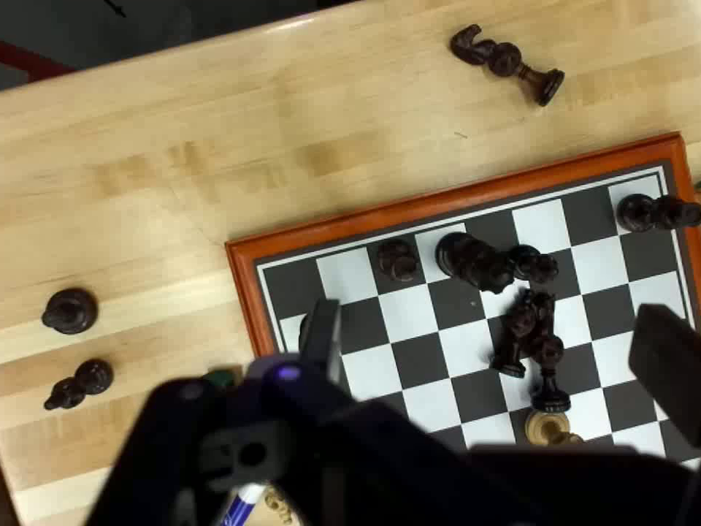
The straight-line distance between the dark knight @ [505, 61] and the spot at pixel [333, 343] is thirty-five centimetres.
The camera sees the spot at pixel [596, 77] at a depth of forty-two centimetres.
Between the spot at pixel [333, 343] and the dark knight @ [505, 61], the greater distance from the camera belongs to the dark knight @ [505, 61].
In this image, the depth of the spot at pixel [624, 233] is roughly forty-two centimetres.
The depth of the spot at pixel [128, 85] is forty-three centimetres.
Relative to the camera, the spot at pixel [335, 82] sits at a depth of forty-three centimetres.
In camera coordinates, the spot at pixel [531, 283] has a depth of forty-two centimetres.
The camera is separated from the spot at pixel [273, 255] by forty-two centimetres.
